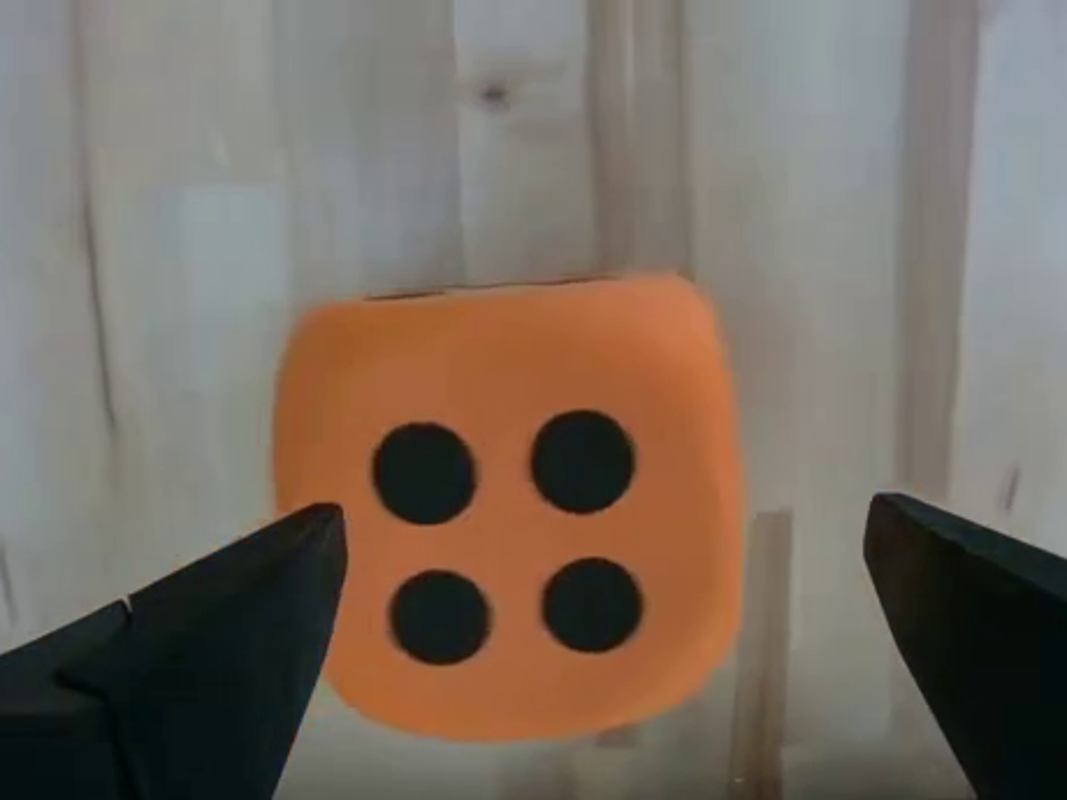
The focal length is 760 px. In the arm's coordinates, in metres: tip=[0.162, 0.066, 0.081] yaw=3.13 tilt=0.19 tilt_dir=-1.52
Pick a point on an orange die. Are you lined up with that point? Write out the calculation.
Orange die: at (506, 502)
Spot straight below the gripper: (619, 512)
Gap right in the picture ≈ -0.018 m
Gap up in the picture ≈ 0.002 m
Picture right, in the arm's axes = (cos(yaw), sin(yaw)) = (cos(3.13), sin(3.13)) = (-1.000, 0.012)
Picture up, in the arm's axes = (-sin(yaw), cos(yaw)) = (-0.012, -1.000)
Move = gap right × picture right + gap up × picture up = -0.018 × (-1.000, 0.012) + 0.002 × (-0.012, -1.000) = (0.018, -0.002) m
New position = tip + move = (0.162, 0.066) + (0.018, -0.002) = (0.180, 0.064) m
Distance to move = √(0.018² + (-0.002)²) = 0.018 m
Lined up (within 0.02 m)? 0.018 < 0.02, so yes
